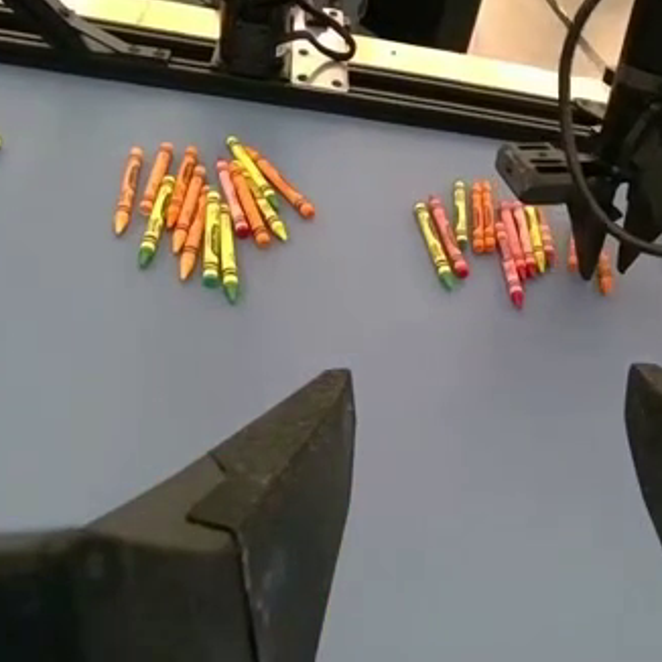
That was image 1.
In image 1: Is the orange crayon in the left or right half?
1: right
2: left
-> 2
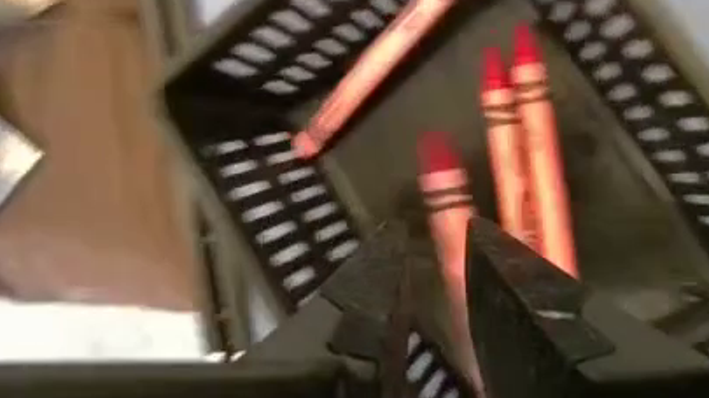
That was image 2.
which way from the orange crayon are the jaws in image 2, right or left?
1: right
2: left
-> 2
